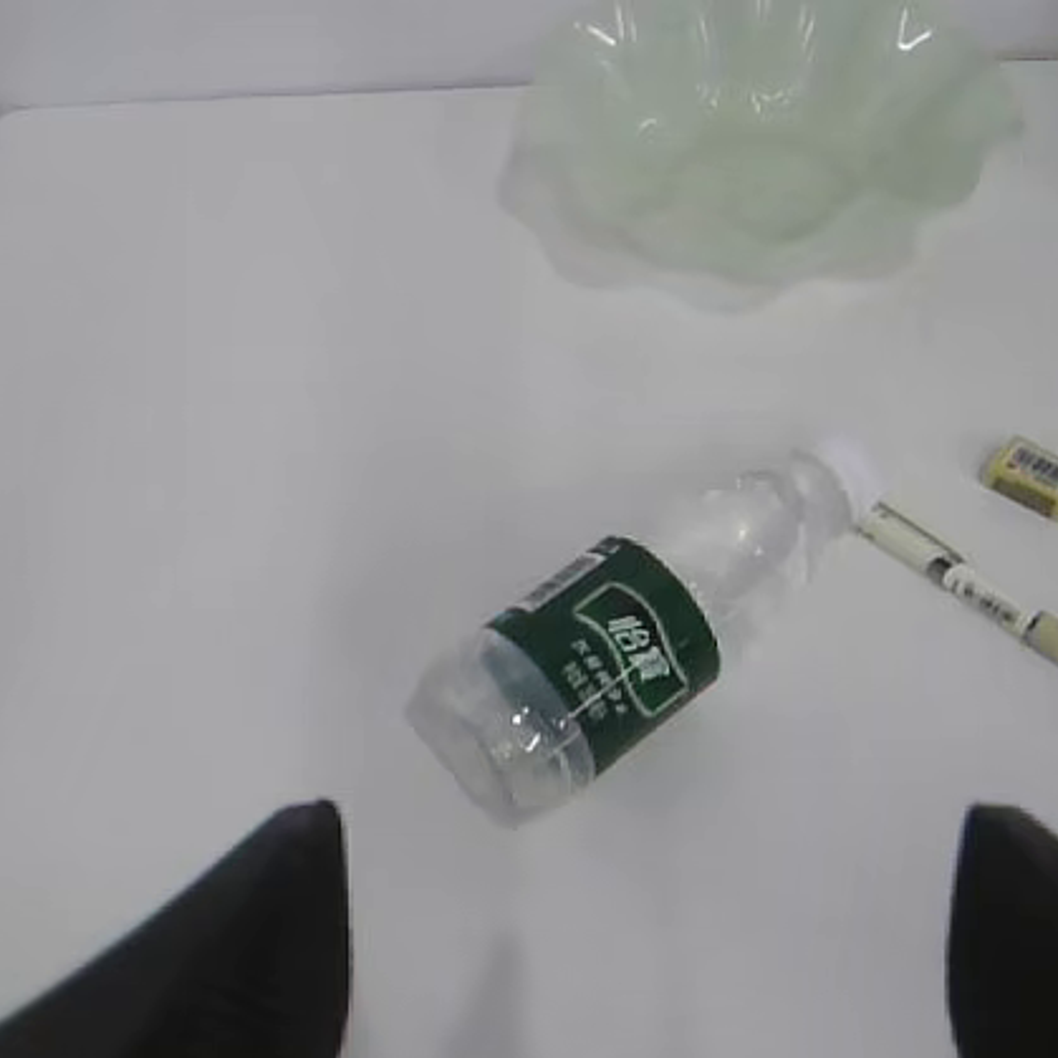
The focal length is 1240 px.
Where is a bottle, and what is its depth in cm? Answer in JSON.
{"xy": [602, 655], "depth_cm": 36.8}
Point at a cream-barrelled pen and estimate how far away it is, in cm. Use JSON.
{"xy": [900, 536], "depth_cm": 45.5}
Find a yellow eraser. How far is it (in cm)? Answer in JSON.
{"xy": [1023, 473], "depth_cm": 46.7}
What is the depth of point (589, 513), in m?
0.47
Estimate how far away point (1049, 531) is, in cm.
46.3
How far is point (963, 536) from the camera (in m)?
0.46
